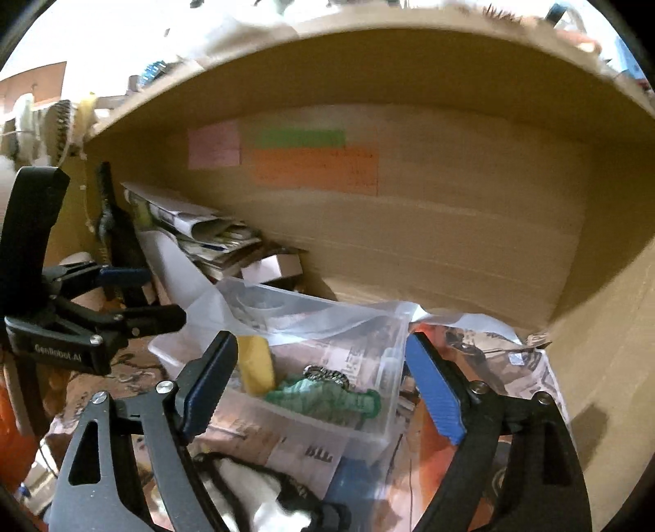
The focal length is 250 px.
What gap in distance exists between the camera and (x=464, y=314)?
13.33 inches

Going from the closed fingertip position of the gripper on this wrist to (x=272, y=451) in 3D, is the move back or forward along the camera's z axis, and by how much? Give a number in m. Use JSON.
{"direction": "forward", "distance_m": 0.070}

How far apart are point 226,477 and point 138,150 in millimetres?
571

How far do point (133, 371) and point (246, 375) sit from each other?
19.4 cm

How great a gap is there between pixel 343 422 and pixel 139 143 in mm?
599

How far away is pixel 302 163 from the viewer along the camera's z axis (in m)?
0.354

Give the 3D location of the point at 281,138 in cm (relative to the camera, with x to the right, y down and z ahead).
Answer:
(-6.2, -20.4, 34.9)

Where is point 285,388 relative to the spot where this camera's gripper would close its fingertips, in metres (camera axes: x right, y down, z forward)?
(-0.038, 0.083, 0.106)

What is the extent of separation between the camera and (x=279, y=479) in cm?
15.5

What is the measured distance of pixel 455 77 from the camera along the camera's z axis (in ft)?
0.428

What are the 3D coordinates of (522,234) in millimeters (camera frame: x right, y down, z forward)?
(270, -48, 258)

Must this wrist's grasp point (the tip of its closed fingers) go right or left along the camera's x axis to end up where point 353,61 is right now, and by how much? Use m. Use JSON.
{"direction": "right", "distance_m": 0.022}

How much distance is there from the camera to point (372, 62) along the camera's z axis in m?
0.133

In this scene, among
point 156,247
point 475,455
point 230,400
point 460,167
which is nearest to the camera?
point 475,455

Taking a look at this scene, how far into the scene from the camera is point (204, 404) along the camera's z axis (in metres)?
0.070

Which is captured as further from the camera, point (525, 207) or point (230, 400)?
point (525, 207)

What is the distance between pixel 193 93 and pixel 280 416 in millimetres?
309

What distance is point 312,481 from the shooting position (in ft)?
0.566

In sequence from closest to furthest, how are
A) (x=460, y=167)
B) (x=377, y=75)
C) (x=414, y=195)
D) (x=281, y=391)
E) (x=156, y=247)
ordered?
1. (x=377, y=75)
2. (x=281, y=391)
3. (x=460, y=167)
4. (x=414, y=195)
5. (x=156, y=247)

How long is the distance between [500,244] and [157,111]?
0.478m

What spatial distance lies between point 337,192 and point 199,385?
0.326 metres

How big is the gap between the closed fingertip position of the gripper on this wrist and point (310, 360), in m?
0.207

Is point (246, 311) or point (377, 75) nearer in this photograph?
point (377, 75)

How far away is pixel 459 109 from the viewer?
228 millimetres

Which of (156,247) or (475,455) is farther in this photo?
(156,247)

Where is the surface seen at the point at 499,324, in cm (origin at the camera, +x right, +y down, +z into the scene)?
(27.4, 8.2, 31.1)

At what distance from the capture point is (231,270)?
37.9 cm
